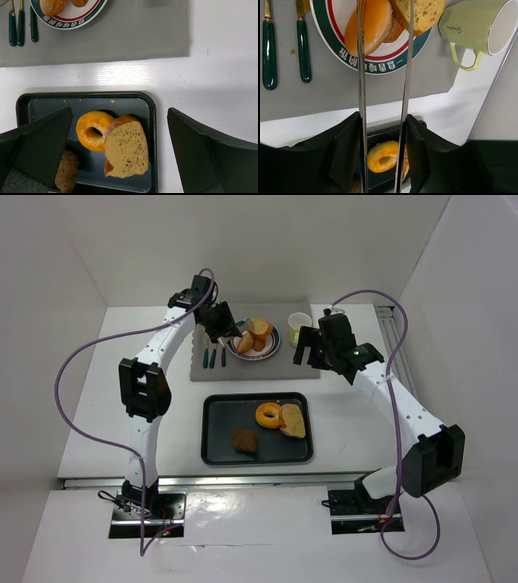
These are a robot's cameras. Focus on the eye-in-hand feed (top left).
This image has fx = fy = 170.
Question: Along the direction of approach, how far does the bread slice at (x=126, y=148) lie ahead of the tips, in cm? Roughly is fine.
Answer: 4 centimeters

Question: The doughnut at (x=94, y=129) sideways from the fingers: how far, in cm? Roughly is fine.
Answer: left: 6 centimeters

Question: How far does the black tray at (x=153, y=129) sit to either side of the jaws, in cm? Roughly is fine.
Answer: right: 6 centimeters

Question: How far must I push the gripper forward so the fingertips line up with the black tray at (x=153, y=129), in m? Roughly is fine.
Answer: 0.07 meters

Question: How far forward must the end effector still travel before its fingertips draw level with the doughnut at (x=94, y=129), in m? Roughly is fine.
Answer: 0.09 meters

